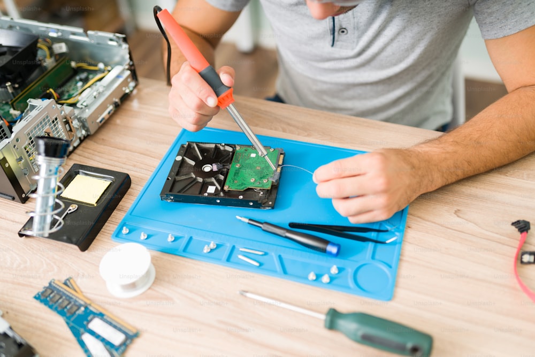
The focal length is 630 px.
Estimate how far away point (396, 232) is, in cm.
76.4
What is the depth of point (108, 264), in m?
0.71
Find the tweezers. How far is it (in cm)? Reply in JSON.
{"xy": [341, 232], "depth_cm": 76.0}
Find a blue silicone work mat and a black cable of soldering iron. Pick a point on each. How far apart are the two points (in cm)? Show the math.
Blue silicone work mat: pixel (279, 250), depth ≈ 74.7 cm
Black cable of soldering iron: pixel (163, 33), depth ≈ 89.4 cm
Gap across the image ≈ 33.3 cm
Depth gap = 89.4 - 74.7 = 14.7 cm
Total distance = sqrt(gap across the image^2 + depth gap^2) = sqrt(33.3^2 + 14.7^2) = 36.4 cm
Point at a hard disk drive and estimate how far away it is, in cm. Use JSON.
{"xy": [223, 176], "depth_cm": 81.1}
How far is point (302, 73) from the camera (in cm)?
106.9
